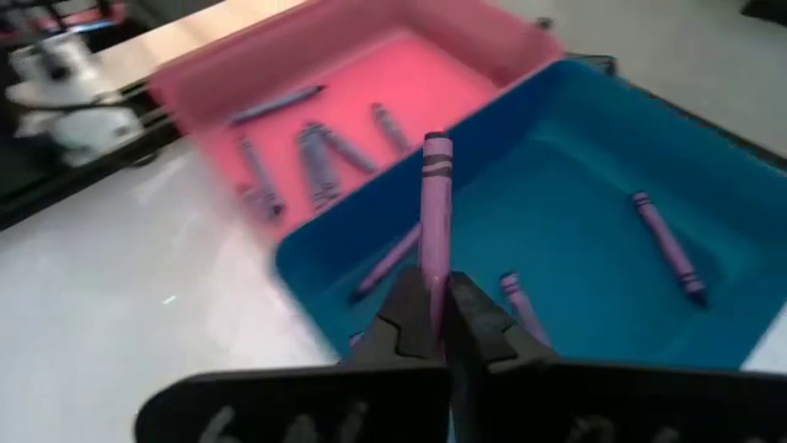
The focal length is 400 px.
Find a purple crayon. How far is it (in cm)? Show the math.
Position in the image: (692, 284)
Opposite edges: (636, 192), (705, 307)
Size in the image = sqrt((705 - 636)**2 + (307 - 192)**2) = 134 px
Physical size ~ 8.6 cm
Depth = focal length * physical size / size in the image = 400 * 8.6 / 134 = 25.7 cm
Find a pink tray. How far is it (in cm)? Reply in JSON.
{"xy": [424, 55], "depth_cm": 39.1}
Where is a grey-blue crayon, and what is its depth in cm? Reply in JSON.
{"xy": [308, 92], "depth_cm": 35.3}
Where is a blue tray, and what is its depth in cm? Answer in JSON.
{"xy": [572, 143], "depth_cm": 31.4}
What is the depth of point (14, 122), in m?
0.271
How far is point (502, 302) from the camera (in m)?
0.253
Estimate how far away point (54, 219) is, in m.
0.300
